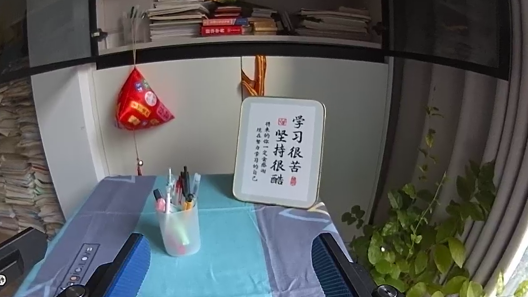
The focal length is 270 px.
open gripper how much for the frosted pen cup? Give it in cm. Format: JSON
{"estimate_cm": 6.7}
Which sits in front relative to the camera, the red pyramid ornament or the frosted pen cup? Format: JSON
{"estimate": "frosted pen cup"}
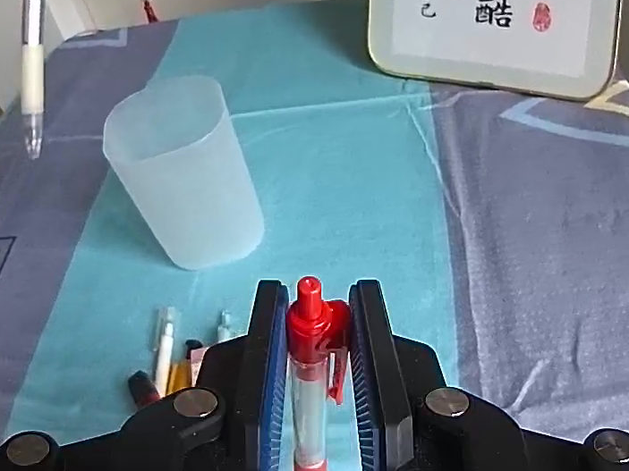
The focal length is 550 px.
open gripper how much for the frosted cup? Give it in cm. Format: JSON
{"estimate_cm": 6.5}
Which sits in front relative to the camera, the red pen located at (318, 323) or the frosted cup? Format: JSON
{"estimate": "red pen"}
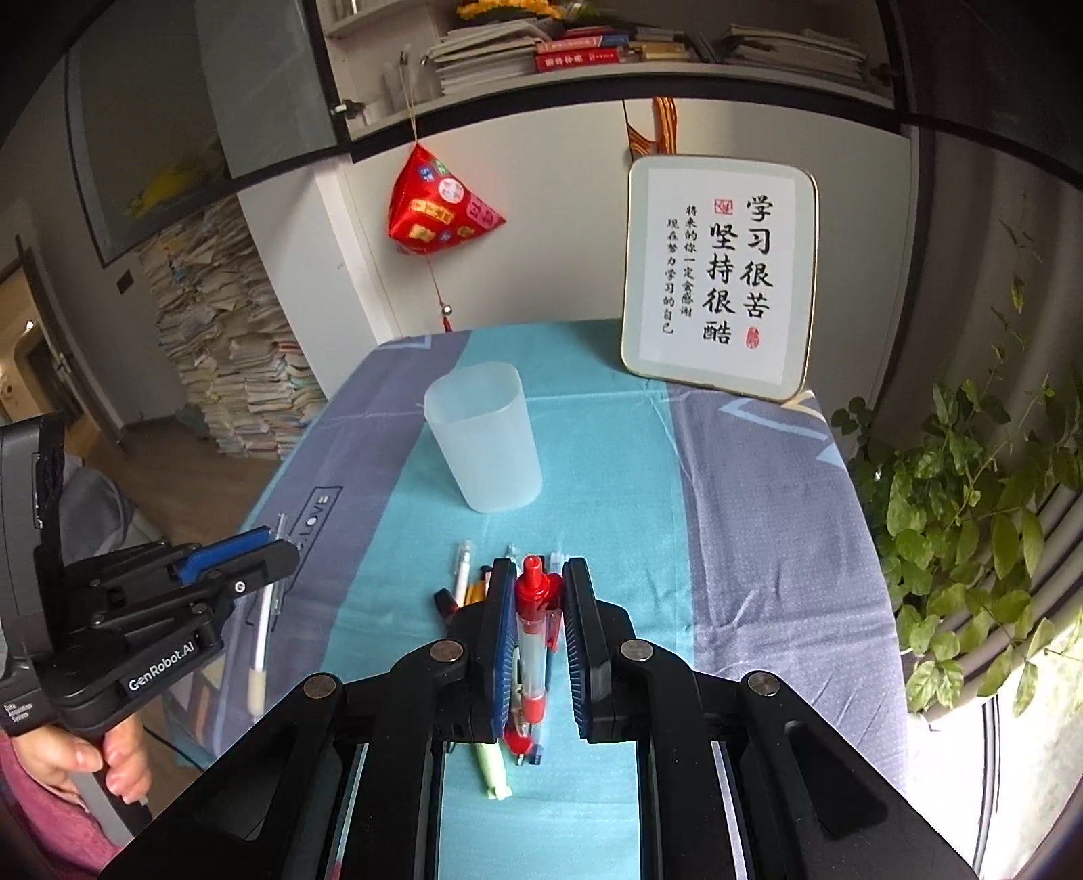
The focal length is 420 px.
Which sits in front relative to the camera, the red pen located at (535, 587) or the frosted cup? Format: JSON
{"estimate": "red pen"}
